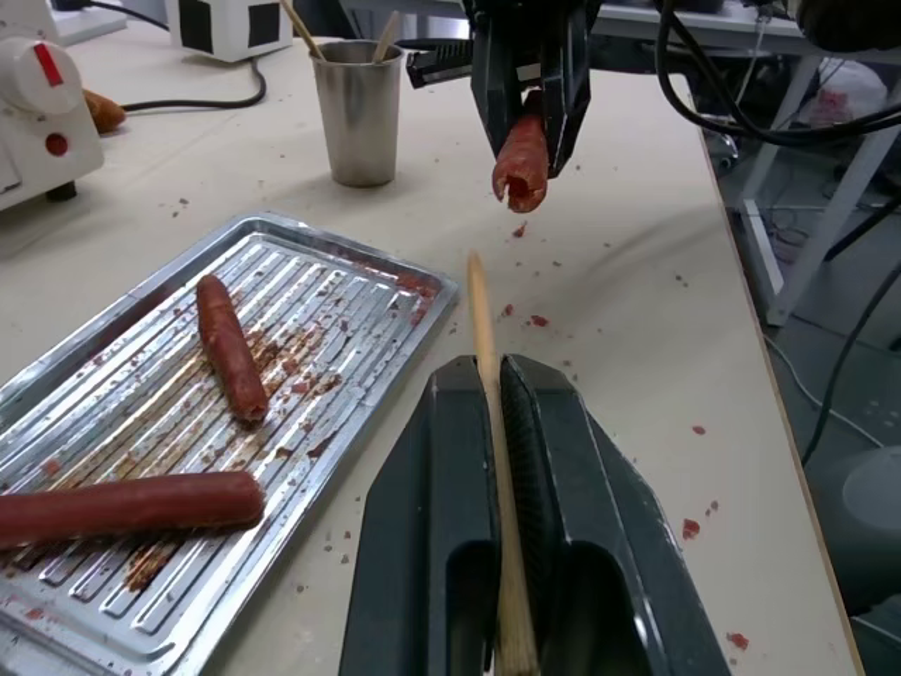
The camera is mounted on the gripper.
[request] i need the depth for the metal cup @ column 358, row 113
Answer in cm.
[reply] 37.3
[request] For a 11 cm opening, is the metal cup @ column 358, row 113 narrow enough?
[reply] Yes
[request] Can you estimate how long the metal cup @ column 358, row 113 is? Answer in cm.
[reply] 10.0
